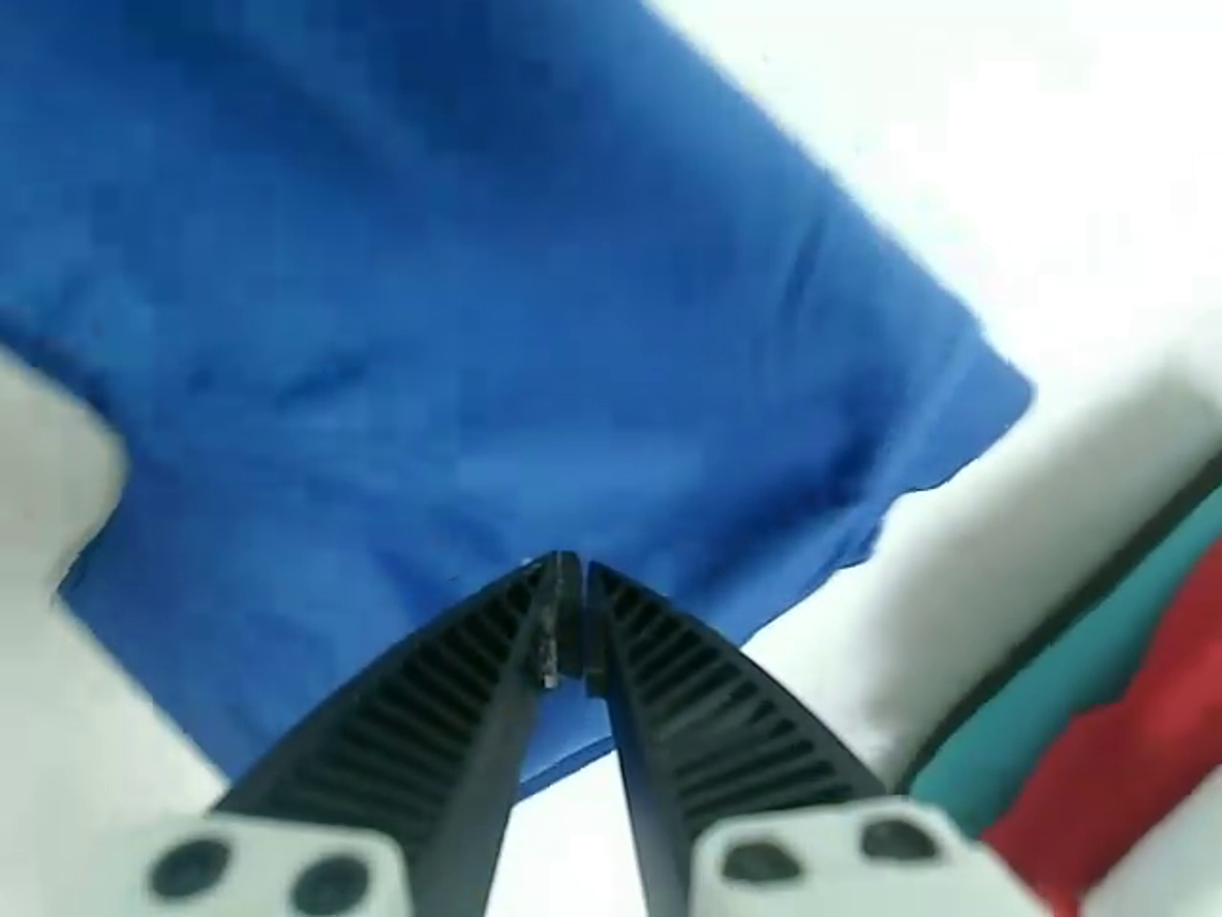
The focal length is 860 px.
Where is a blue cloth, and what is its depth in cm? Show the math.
Pixel: (478, 289)
Edges: (85, 398), (847, 195)
Span in pixels = √((847 - 85)² + (398 - 195)²) = 789 px
True span ≈ 17.9 cm
Distance from the camera = focal length × true span / span in pixels = 860 × 17.9 / 789 = 19.5 cm
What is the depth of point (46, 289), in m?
0.192
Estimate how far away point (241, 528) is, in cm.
20.5
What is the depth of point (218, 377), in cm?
19.9
